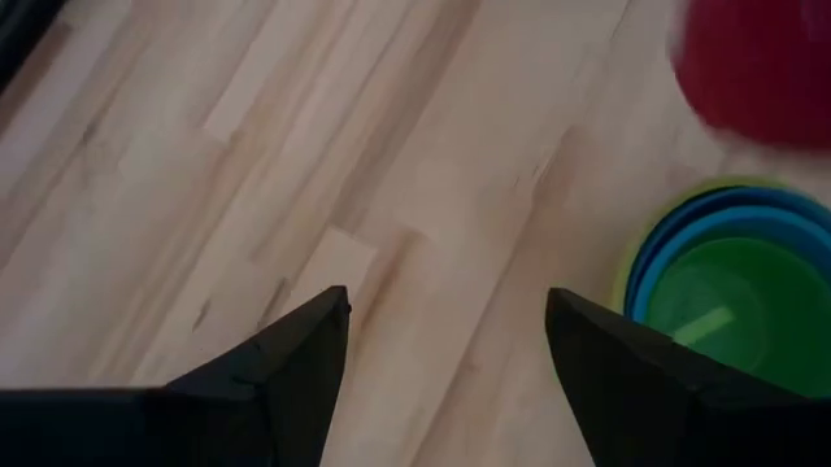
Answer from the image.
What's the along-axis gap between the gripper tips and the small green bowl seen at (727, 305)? 14.9 cm.
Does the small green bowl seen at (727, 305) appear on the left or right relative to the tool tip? Right.
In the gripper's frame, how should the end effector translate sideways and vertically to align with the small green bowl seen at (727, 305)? 19.4 cm to the right; 8.1 cm down.
